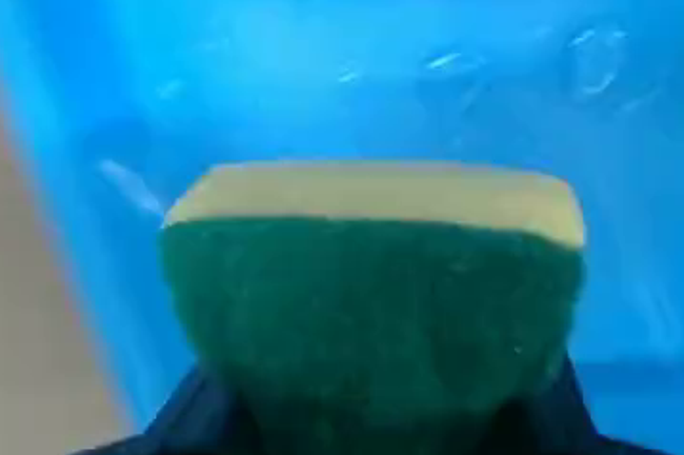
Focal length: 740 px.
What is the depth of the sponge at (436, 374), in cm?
11.8
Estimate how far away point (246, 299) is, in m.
0.110
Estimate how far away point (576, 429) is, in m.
0.107
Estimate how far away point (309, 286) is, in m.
0.109
